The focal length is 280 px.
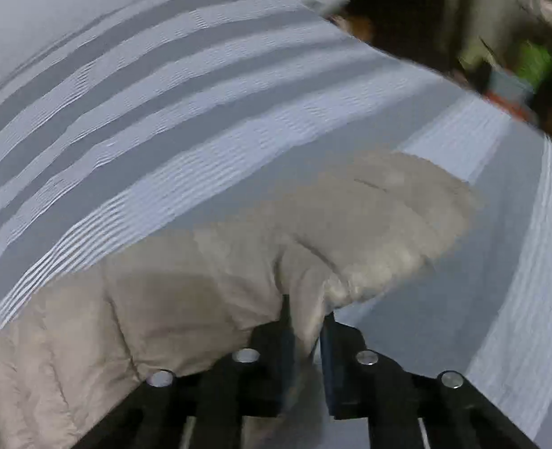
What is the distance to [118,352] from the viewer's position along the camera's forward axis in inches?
4.29

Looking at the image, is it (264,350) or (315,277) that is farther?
(315,277)

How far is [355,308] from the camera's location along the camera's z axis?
12.1 centimetres

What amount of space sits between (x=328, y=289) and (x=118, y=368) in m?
0.109

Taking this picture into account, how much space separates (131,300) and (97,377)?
0.150 ft

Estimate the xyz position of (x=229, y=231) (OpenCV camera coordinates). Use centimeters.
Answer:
(-2.4, 0.4, 14.4)

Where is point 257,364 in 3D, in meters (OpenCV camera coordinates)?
(-0.006, 0.040, 0.072)

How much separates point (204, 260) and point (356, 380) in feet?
0.303

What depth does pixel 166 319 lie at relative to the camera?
0.118 meters

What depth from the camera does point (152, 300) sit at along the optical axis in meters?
0.123

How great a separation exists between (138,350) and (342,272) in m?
0.103

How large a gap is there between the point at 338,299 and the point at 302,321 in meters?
0.021

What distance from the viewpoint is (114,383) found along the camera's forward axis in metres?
0.100

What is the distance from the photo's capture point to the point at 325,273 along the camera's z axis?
11.6cm

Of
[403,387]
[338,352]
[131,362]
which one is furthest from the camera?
[131,362]

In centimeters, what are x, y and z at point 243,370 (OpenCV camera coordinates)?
(-1.0, 4.0, 6.9)

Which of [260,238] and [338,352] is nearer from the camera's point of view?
[338,352]

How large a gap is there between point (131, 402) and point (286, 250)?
9.4 centimetres

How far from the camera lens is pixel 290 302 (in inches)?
4.31

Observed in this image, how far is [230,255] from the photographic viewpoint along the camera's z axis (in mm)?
134

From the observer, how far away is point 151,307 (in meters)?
0.120

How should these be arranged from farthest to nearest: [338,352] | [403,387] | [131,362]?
1. [131,362]
2. [338,352]
3. [403,387]
